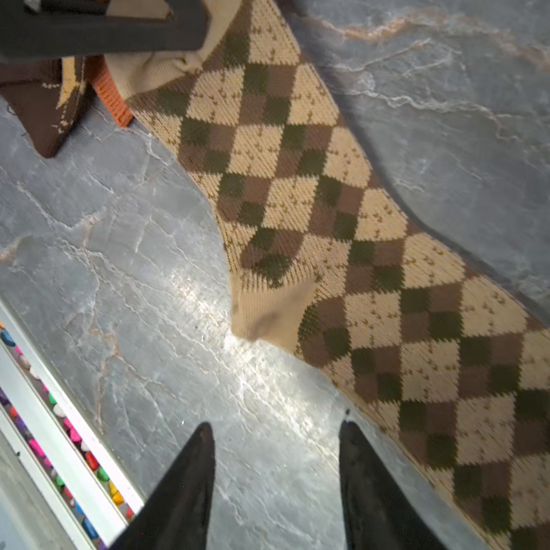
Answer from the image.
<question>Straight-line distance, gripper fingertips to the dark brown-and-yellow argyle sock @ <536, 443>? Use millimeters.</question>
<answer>113 millimeters.</answer>
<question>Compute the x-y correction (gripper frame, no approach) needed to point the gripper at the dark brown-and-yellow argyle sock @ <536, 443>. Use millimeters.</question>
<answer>Right by 107 millimeters, down by 29 millimeters.</answer>
